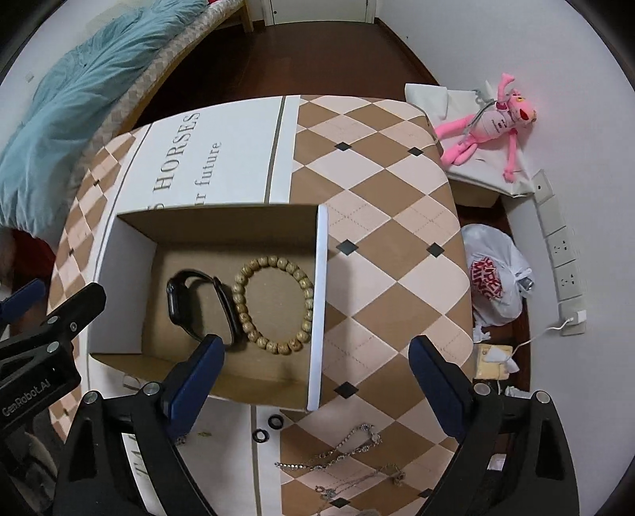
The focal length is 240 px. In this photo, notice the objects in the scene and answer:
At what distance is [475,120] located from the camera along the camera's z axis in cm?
49.4

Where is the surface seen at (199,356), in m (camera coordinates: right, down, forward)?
(-0.047, 0.035, 0.086)

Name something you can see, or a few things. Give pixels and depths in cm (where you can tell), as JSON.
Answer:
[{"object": "pink plush toy", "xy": [492, 119], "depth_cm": 45.4}, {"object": "open cardboard box", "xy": [320, 302], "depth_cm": 12.9}, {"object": "plastic bag", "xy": [492, 278], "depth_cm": 45.5}, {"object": "wooden bead bracelet", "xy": [274, 306]}, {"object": "black watch", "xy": [199, 306], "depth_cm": 20.0}]

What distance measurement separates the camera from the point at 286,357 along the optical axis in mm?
187

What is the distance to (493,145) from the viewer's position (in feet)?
1.738

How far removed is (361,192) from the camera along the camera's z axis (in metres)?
0.228

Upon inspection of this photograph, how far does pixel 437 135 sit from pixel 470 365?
0.617 meters

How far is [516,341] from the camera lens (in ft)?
1.805

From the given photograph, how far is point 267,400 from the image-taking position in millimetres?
125

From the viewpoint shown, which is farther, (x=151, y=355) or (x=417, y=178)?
(x=417, y=178)

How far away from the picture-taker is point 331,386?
181 mm

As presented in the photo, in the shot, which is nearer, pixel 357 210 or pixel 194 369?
pixel 194 369

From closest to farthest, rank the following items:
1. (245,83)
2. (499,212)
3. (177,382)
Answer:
(177,382) < (499,212) < (245,83)

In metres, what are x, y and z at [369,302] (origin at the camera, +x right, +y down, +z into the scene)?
(0.045, 0.027, 0.199)

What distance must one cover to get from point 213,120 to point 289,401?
1.117ft

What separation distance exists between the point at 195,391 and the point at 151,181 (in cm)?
28.4

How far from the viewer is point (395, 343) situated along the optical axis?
18.8 centimetres

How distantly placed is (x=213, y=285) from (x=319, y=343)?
4.23 inches
